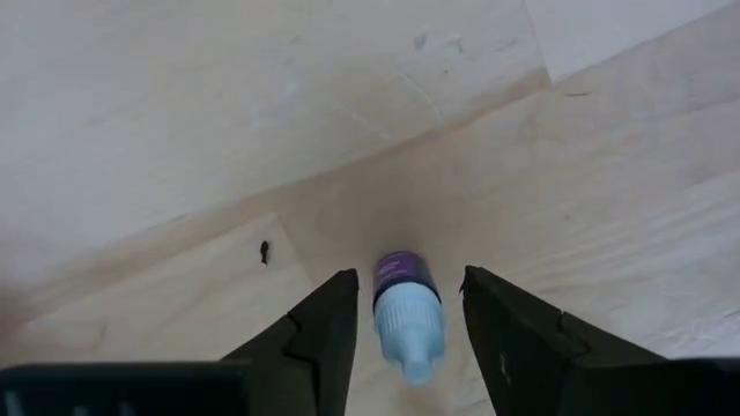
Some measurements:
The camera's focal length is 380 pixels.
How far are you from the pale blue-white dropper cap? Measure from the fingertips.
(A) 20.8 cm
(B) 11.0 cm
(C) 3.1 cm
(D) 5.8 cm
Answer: (C)
